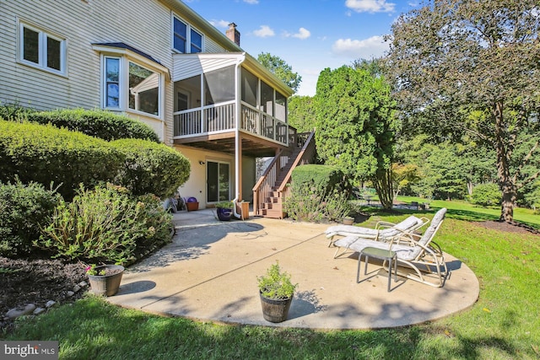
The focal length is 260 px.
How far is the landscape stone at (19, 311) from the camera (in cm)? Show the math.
Edges: (6, 315), (35, 306)
Physical span ≈ 31.3 cm
Apparent span = √((35 - 6)² + (315 - 306)²) = 30 px
Depth = focal length × physical span / apparent span = 260 × 31.3 / 30 = 271.3 cm
